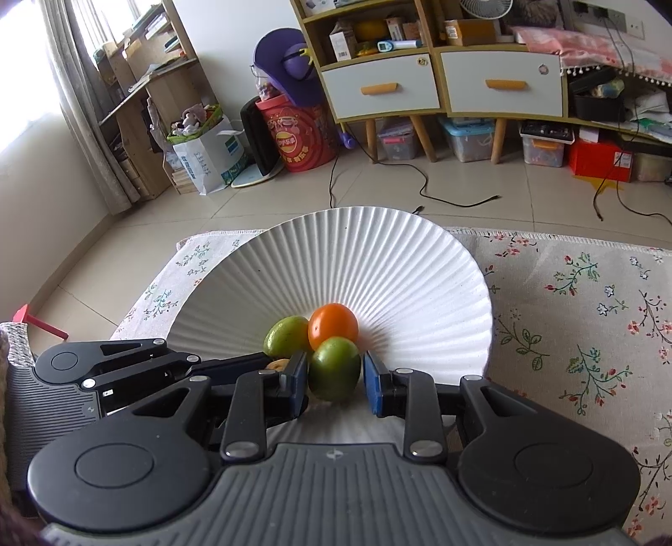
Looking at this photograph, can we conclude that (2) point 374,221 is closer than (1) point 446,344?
No

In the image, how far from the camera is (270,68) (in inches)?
35.31

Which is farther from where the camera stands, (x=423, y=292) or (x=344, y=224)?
(x=344, y=224)

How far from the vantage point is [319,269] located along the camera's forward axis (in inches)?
9.16

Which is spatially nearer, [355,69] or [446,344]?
[446,344]

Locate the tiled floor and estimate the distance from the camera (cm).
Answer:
(294, 197), 110.3 cm

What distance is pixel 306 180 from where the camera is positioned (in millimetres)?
1157

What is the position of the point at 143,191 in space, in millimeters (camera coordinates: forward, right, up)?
(1767, -1288, 635)

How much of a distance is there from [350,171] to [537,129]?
67.9 centimetres

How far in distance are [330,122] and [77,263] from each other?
1.835 metres

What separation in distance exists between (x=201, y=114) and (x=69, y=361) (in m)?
1.456

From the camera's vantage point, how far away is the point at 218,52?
113.2 cm

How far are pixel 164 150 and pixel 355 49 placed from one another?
111.4 cm

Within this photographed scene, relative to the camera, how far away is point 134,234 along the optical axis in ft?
4.817

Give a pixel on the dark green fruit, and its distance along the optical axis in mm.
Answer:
(335, 370), 140 mm

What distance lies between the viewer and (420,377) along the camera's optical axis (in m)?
0.095

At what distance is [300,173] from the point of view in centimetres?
122.3

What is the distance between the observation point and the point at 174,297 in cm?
31.1

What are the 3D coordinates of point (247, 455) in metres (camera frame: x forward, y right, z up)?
(0.052, -0.017, -0.033)
